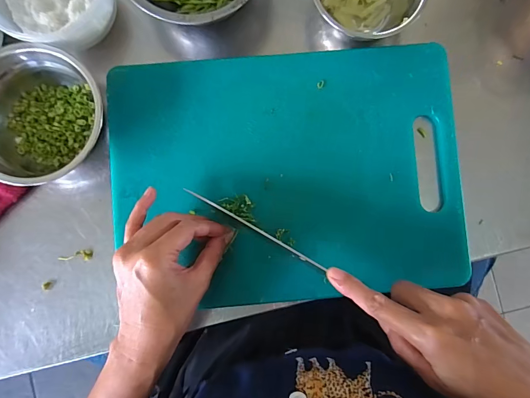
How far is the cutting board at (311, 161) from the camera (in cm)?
34.6
